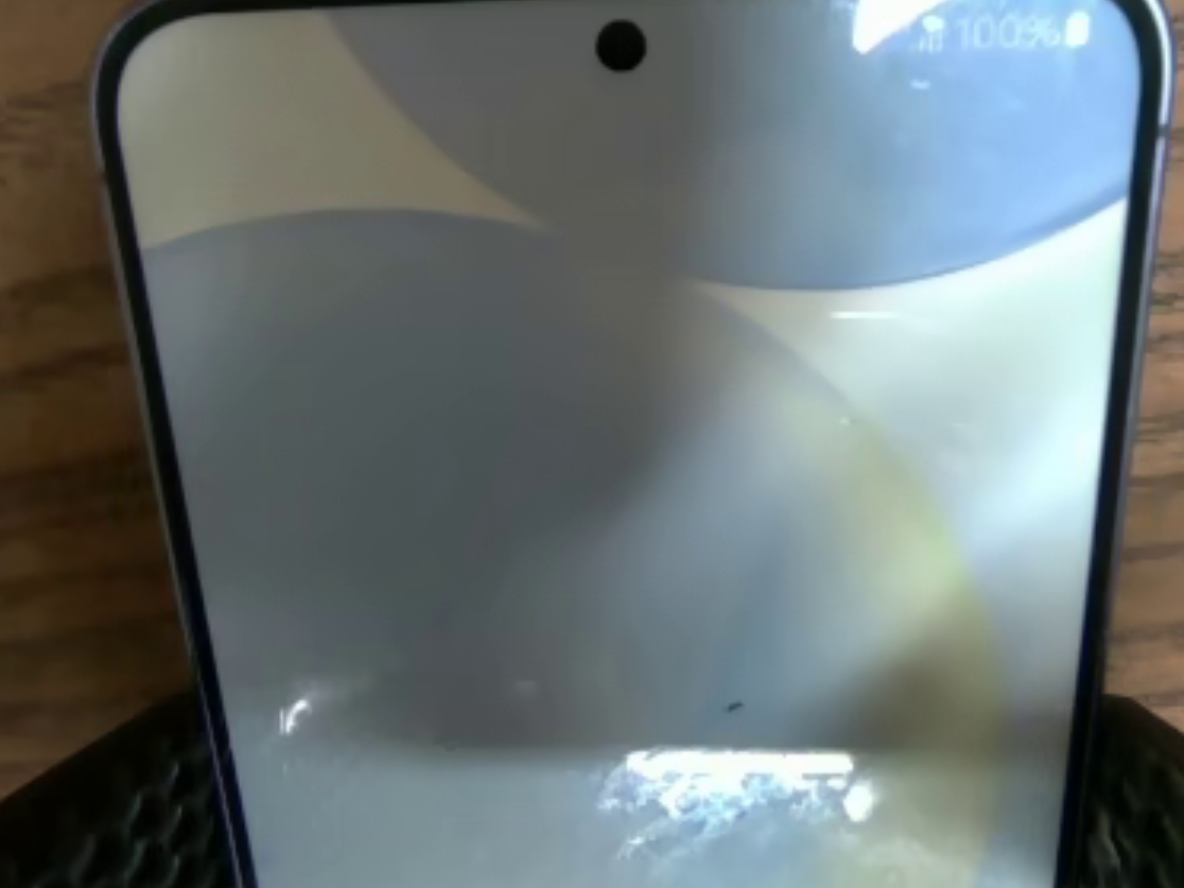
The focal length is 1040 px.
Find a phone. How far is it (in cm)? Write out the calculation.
Location: (634, 256)
Endpoints: (154, 451), (1125, 451)
Apparent size = 1125 - 154 = 971 px
Actual size: about 7.4 cm
Distance from the camera = focal length * actual size / apparent size = 1040 * 7.4 / 971 = 7.9 cm
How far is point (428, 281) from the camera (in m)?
0.07
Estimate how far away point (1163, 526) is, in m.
0.09
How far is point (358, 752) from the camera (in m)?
0.09
